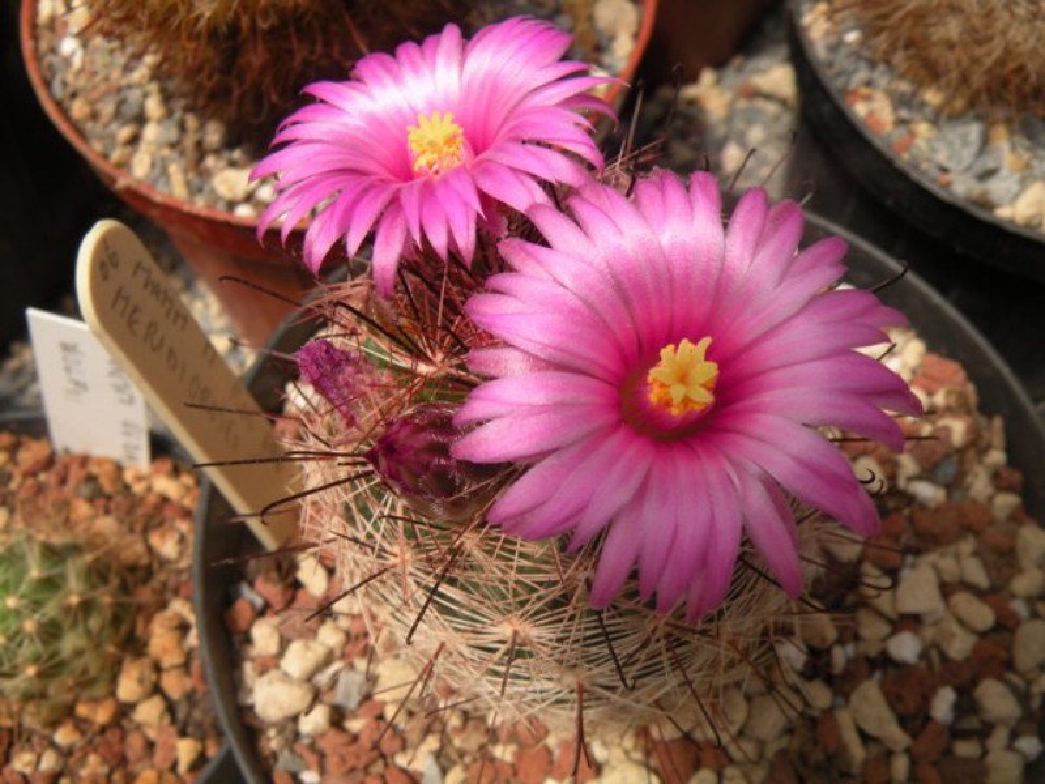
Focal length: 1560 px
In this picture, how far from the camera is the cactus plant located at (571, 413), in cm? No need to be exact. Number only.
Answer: 17
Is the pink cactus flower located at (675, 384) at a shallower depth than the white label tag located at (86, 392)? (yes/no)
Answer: Yes
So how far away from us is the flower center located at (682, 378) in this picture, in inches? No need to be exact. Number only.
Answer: 7
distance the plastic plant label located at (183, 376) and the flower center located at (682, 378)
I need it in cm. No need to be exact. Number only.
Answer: 9
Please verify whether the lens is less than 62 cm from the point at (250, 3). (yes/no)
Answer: Yes
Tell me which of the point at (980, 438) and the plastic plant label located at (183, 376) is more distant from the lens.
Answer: point at (980, 438)
